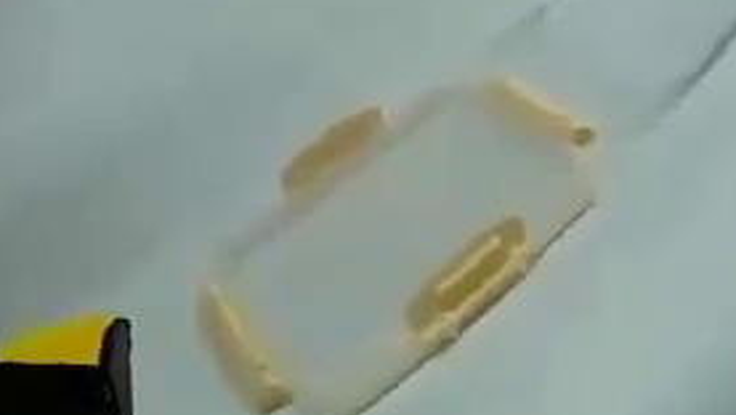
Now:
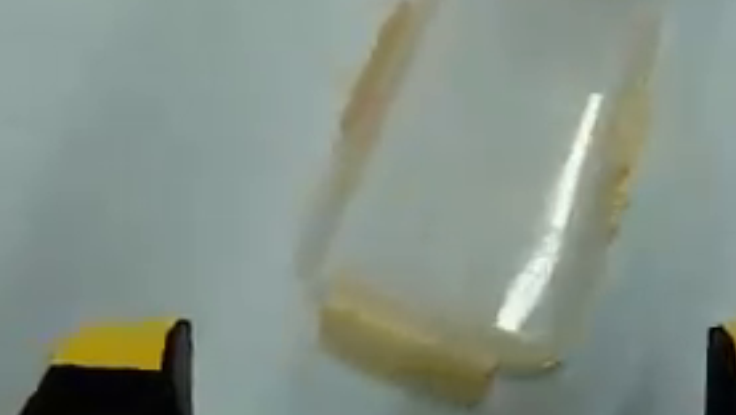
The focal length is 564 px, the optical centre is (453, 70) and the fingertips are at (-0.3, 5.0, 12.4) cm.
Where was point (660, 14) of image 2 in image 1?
[595, 193]
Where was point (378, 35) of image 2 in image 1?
[332, 128]
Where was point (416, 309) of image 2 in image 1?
[262, 337]
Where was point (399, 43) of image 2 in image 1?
[361, 143]
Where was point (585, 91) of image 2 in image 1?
[487, 231]
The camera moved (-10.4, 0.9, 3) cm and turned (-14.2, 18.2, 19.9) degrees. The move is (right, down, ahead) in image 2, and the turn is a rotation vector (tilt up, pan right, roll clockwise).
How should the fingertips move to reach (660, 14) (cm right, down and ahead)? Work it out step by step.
Match in image 1: (595, 193)
Lens distortion: small
Corrected for the turn = (595, 193) rotated by (14.2, -18.2, -19.9) degrees = (423, 29)
Parallax in x = 423 - 660 = -237 px
Pixels from centre = 423 - 453 = -30 px
Depth = (focal length · move right - pixels from centre · move ahead) / parallax = (564 · (-10.4) - (-30) · 3) / (-237) = (-5865.6 - (-90)) / (-237) = -5775.6 / (-237) = 24.4 cm
Right of the camera ≈ 9.4 cm
Down from the camera ≈ -2.5 cm
Offset = (right, down, depth) - fingertips = (9.4, -2.5, 24.4) - (-0.3, 5.0, 12.4) = (9.7, -7.5, 12.0) cm
Between the fingers? no
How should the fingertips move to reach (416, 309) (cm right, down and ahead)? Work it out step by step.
Match in image 1: (262, 337)
Lens distortion: significant, but it mostly cancels in the depth
Corrected for the turn = (262, 337) rotated by (14.2, -18.2, -19.9) degrees = (157, 288)
Parallax in x = 157 - 416 = -259 px
Pixels from centre = 157 - 453 = -296 px
Depth = (focal length · move right - pixels from centre · move ahead) / parallax = (564 · (-10.4) - (-296) · 3) / (-259) = (-5865.6 - (-888)) / (-259) = -4977.6 / (-259) = 19.2 cm
Right of the camera ≈ -1.3 cm
Down from the camera ≈ 8.7 cm
Offset = (right, down, depth) - fingertips = (-1.3, 8.7, 19.2) - (-0.3, 5.0, 12.4) = (-1.0, 3.7, 6.8) cm
Between the fingers? no
